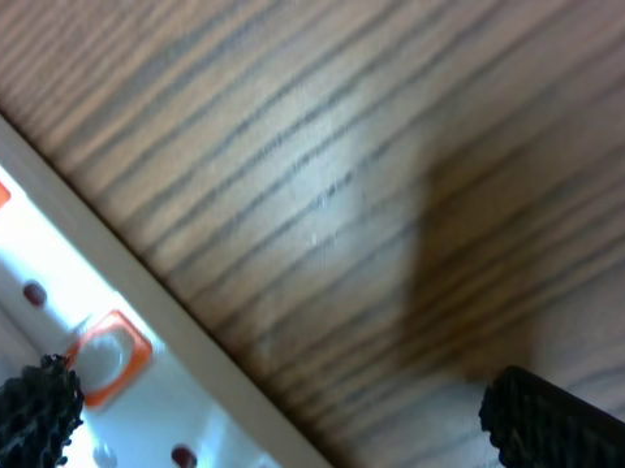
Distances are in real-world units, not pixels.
How much distance lies between the spot at pixel (266, 414) and the spot at pixel (383, 271), point to point? Roughly is fine.
2 inches

What's the range from the camera to the spot at pixel (548, 141)? Roughly is fine.
4 inches

how far the spot at pixel (91, 217) from the spot at pixel (455, 68)
Roughly is fine.
4 inches

